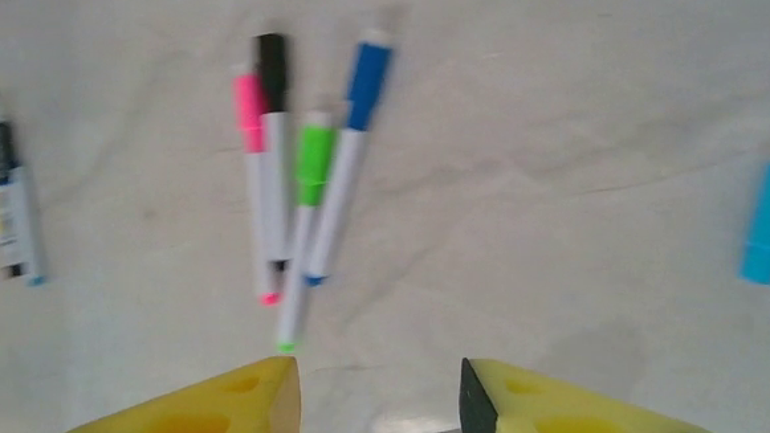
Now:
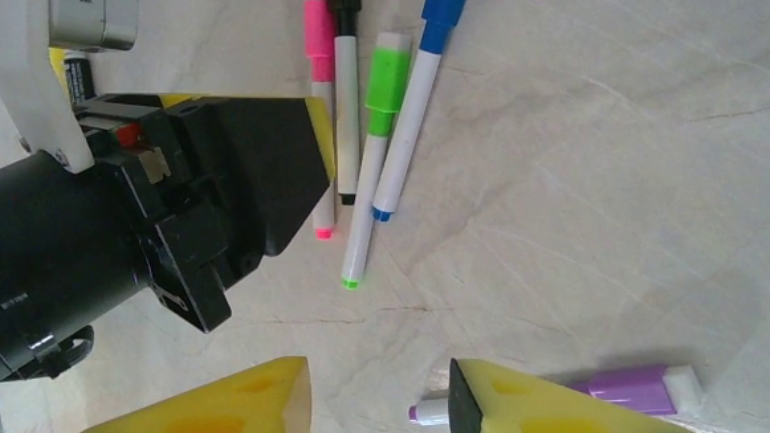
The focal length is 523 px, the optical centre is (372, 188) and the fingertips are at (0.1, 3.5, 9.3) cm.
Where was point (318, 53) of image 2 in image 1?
[249, 126]
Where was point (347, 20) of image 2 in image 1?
[276, 98]
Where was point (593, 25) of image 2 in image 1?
[495, 110]
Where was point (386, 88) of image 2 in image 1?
[315, 161]
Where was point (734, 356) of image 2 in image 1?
[628, 396]
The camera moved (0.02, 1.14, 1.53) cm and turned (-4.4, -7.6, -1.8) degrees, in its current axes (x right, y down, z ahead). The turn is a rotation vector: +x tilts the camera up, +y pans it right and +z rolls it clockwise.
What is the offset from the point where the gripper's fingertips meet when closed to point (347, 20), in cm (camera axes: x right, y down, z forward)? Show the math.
Same point in image 1: (276, 98)
Lens distortion: small
Without the rotation = (276, 98) rotated by (4.4, 7.6, 1.8) degrees = (349, 56)
Shift in y = 56 - 20 = 36 px
Pixels from centre = 56 - 188 = -132 px
Depth = (focal length * move down - pixels from centre * move ahead) / shift = (523 * 1.14 - (-132) * 1.53) / 36 = (596.22 - (-201.96)) / 36 = 798.18 / 36 = 22.2 cm
Right of the camera = (x - centre x) * depth / focal length = (347 - 372) * 22.2 / 523 = -1.1 cm
Down from the camera = (y - centre y) * depth / focal length = (20 - 188) * 22.2 / 523 = -7.1 cm
From the fingertips = (right, down, depth) - fingertips = (-1.1, -7.1, 22.2) - (0.1, 3.5, 9.3) = (-1.2, -10.6, 12.9) cm
Would the fingertips close on that exact spot? no
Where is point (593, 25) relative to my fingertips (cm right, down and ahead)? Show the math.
Same point in image 1: (495, 110)
Lens distortion: small
Without the rotation = (495, 110) rotated by (4.4, 7.6, 1.8) degrees = (577, 69)
Shift in y = 69 - 25 = 44 px
Pixels from centre = 69 - 188 = -119 px
Depth = (focal length * move down - pixels from centre * move ahead) / shift = (523 * 1.14 - (-119) * 1.53) / 44 = (596.22 - (-182.07)) / 44 = 778.29 / 44 = 17.7 cm
Right of the camera = (x - centre x) * depth / focal length = (593 - 372) * 17.7 / 523 = 7.5 cm
Down from the camera = (y - centre y) * depth / focal length = (25 - 188) * 17.7 / 523 = -5.5 cm
From the fingertips = (right, down, depth) - fingertips = (7.5, -5.5, 17.7) - (0.1, 3.5, 9.3) = (7.4, -9.0, 8.4) cm
Would the fingertips close on that exact spot? no
